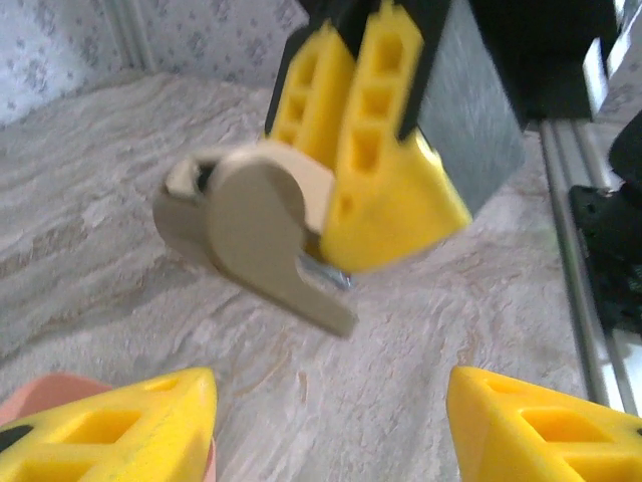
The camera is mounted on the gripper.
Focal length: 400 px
Measured from the camera, pixel [94, 89] is 638 millimetres away.
Measured from the camera, pixel [243, 84] is 662 millimetres away.
Measured from the camera, pixel [157, 400] is 72 millimetres away.
Measured from the camera, pixel [549, 79] is 113 millimetres away.
Measured from the camera, pixel [340, 175] is 99 millimetres away.
Measured from the camera, pixel [235, 403] is 274 millimetres away.
Pixel [3, 174] is at a depth of 462 millimetres.
